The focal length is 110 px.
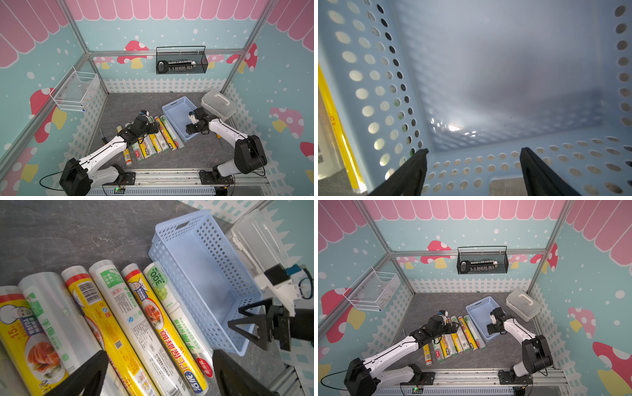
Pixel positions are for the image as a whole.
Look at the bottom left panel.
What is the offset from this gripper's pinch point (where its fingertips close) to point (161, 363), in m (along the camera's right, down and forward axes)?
(0.007, 0.069, 0.111)

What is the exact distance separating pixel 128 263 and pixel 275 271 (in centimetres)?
31.1

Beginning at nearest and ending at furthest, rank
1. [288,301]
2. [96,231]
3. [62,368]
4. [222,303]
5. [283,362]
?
1. [62,368]
2. [288,301]
3. [96,231]
4. [222,303]
5. [283,362]

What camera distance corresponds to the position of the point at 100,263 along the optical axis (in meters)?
0.204

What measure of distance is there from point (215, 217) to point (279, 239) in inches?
12.29

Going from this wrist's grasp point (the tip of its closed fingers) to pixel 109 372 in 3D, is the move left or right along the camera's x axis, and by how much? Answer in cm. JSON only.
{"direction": "left", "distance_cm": 7.7}

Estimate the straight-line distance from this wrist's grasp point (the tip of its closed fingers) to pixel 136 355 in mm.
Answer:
127

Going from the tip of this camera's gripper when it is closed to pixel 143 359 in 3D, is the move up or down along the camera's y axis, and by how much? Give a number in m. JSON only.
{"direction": "down", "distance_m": 0.059}

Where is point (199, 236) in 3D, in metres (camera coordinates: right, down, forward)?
(0.159, -0.211, 0.418)

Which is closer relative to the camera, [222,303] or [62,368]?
[62,368]

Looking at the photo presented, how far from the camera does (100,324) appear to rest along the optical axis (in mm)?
184

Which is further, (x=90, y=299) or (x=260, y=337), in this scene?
(x=260, y=337)

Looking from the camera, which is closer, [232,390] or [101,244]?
[232,390]

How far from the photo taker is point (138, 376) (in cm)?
18.4

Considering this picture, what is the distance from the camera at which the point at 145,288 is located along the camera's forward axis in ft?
0.782

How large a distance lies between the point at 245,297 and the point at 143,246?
0.404m

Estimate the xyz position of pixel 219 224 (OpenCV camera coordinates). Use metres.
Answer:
(0.313, -0.341, 0.558)

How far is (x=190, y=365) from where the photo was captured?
0.231 metres

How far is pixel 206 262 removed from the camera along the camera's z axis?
41.8 centimetres

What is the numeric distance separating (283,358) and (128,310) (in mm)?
736

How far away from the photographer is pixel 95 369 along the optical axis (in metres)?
0.076

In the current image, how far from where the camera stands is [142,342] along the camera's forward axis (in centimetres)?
20.1

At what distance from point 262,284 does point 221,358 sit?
0.775ft

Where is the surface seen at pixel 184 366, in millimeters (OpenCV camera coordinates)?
(56, 142, 233)

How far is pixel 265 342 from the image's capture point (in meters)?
0.215

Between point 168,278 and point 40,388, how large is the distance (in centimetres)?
26.5

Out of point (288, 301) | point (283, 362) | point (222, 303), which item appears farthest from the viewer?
point (283, 362)
